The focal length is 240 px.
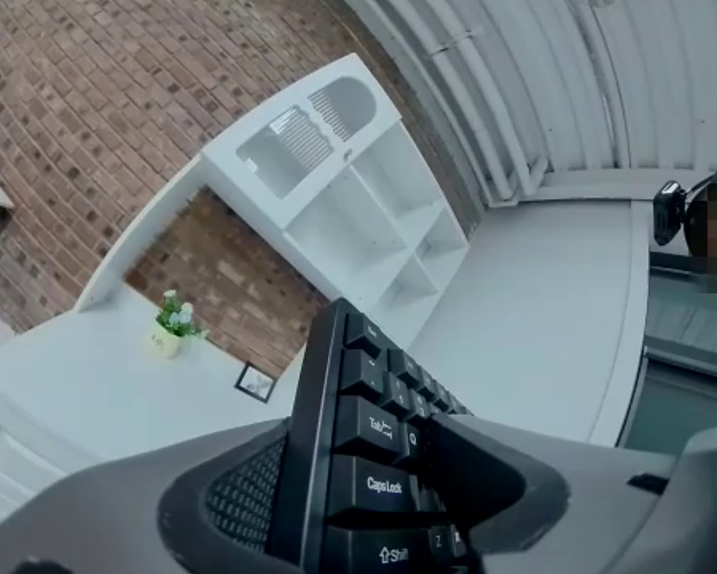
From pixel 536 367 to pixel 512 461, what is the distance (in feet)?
3.934

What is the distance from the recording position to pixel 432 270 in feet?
3.971

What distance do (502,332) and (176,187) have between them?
1461 millimetres

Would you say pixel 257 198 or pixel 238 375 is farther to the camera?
pixel 238 375

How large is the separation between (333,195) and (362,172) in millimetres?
206

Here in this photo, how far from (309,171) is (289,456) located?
731 millimetres

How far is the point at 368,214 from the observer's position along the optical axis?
92.0 cm

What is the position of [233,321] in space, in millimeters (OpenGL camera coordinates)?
(-499, -134, -892)

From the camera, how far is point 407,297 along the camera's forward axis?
1.190 metres

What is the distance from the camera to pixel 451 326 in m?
1.355

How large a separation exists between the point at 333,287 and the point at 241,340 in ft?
1.523

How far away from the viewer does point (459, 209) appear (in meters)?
1.591

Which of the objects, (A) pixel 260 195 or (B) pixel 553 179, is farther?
(B) pixel 553 179

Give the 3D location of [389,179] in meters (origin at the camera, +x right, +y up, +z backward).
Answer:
(0.149, 0.522, -1.106)

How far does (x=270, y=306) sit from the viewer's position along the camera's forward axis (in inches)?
38.19

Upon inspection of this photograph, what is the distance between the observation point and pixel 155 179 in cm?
67.2

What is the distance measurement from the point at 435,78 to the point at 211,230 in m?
1.437

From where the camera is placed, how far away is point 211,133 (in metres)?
0.750

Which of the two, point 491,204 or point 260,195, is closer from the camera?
point 260,195

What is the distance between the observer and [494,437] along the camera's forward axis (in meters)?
0.075

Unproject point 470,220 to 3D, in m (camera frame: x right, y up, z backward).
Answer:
(0.843, 0.504, -1.683)

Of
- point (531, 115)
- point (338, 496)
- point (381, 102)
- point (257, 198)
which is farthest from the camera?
point (531, 115)

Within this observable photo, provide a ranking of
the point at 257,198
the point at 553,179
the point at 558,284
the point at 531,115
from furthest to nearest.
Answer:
the point at 553,179, the point at 531,115, the point at 558,284, the point at 257,198
